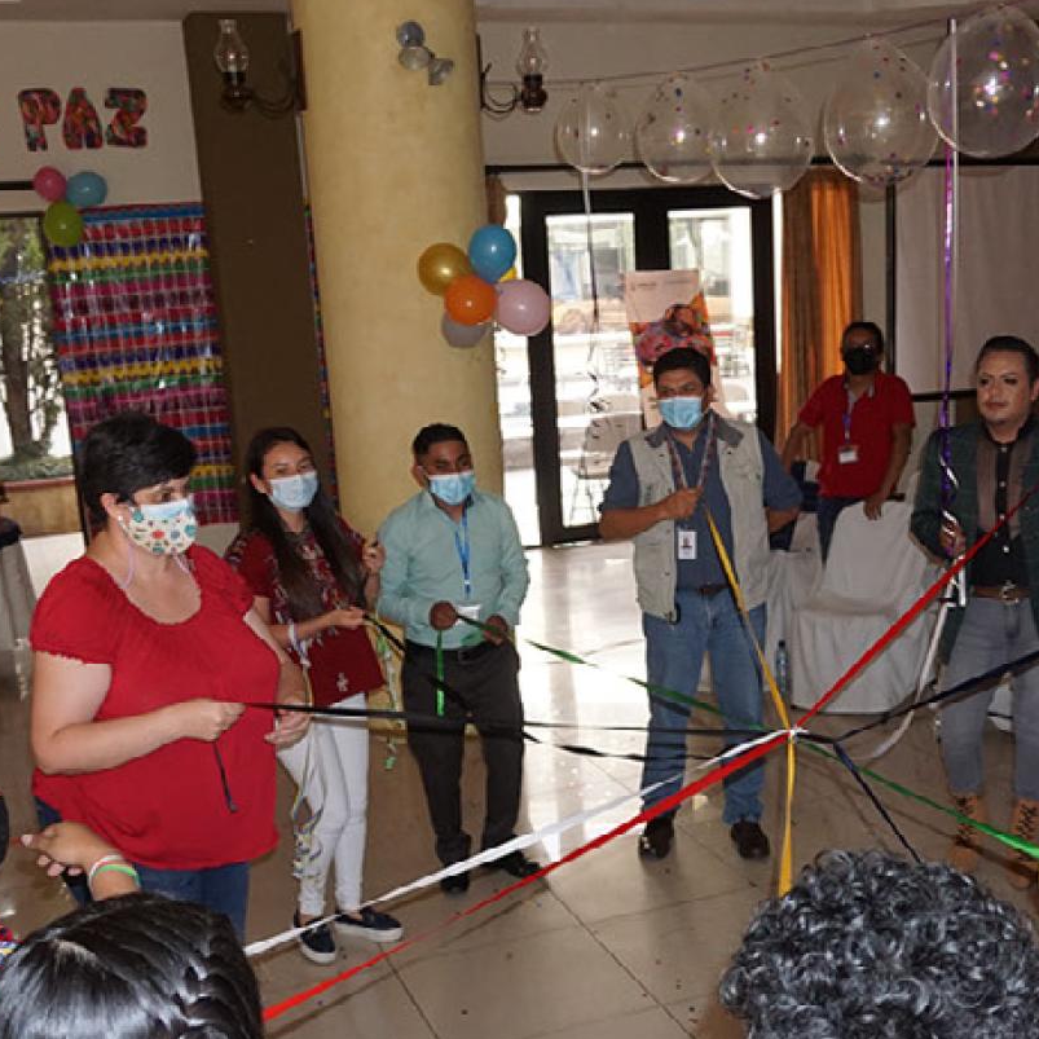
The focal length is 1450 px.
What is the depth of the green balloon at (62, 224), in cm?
971.1
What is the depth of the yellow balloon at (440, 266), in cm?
614.5
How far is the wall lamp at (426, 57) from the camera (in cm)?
602.0
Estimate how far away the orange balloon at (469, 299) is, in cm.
610.2
